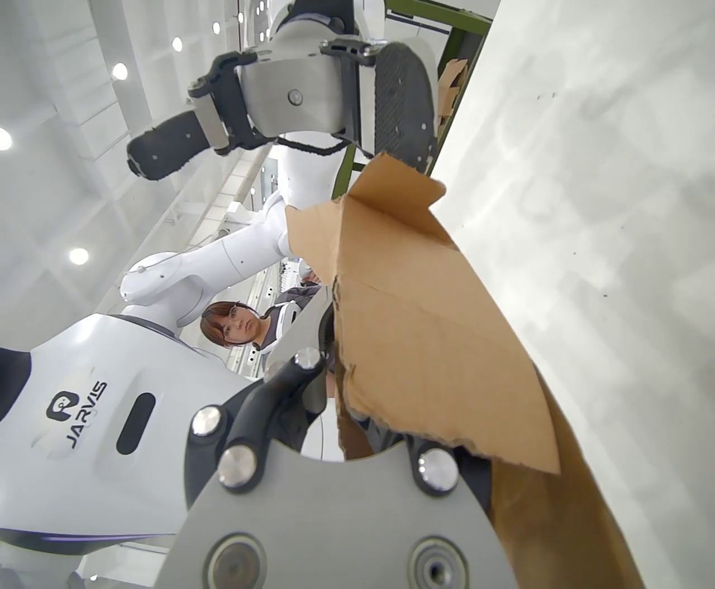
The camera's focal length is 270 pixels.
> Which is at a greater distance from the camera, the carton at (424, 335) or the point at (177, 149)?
The point at (177, 149).
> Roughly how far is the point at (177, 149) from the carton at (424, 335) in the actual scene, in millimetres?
144 millimetres.
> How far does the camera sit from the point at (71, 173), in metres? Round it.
3.40 metres.
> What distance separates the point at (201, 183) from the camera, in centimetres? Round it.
559 centimetres.
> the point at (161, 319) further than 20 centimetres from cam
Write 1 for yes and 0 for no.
1
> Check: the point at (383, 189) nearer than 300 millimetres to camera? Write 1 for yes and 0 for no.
1
